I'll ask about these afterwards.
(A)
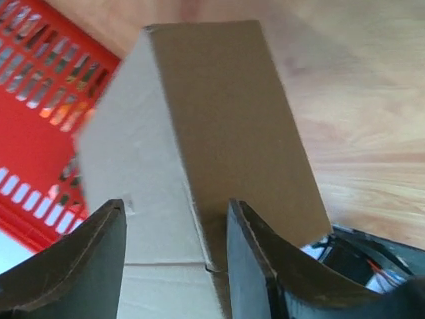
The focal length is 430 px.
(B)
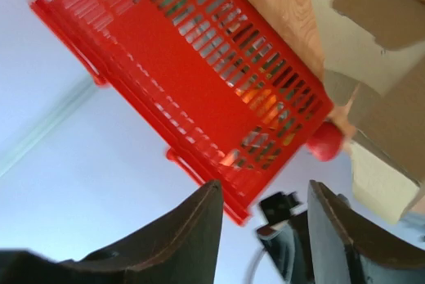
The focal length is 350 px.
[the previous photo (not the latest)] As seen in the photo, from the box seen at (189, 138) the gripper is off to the left.
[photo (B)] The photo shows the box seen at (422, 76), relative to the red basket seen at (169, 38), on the right.
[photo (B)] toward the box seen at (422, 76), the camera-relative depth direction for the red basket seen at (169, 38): closer
